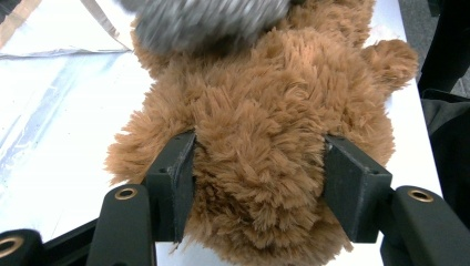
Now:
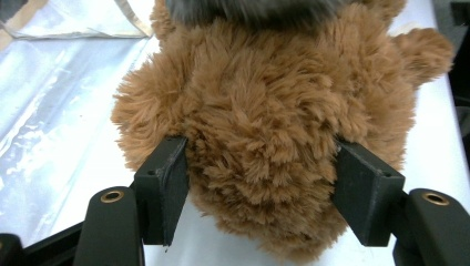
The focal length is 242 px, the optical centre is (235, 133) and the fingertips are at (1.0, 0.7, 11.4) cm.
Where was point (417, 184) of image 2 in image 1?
[400, 183]
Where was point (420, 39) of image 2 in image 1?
[388, 52]
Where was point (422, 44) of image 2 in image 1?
[390, 57]
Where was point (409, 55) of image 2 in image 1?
[379, 70]
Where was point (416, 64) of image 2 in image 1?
[386, 77]
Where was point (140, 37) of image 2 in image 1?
[122, 51]
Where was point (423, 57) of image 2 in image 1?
[392, 70]
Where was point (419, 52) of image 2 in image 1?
[388, 66]
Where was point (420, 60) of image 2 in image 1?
[389, 73]
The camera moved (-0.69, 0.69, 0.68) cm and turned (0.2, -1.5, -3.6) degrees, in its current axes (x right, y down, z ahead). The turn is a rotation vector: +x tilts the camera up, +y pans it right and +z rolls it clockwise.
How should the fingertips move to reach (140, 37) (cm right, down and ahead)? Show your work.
Same point in image 1: (122, 51)
Lens distortion: small
Without the rotation = (122, 51) rotated by (-0.2, 1.5, 3.6) degrees = (135, 46)
Disparity in y = 46 - 37 = 9 px, too small to triangulate
Depth ≈ 28.1 cm
Right of the camera ≈ -11.1 cm
Down from the camera ≈ -11.3 cm
Offset = (right, down, depth) - fingertips = (-11.1, -11.3, 28.1) - (1.0, 0.7, 11.4) = (-12.1, -12.0, 16.7) cm
Is that point where the fingertips would close? no
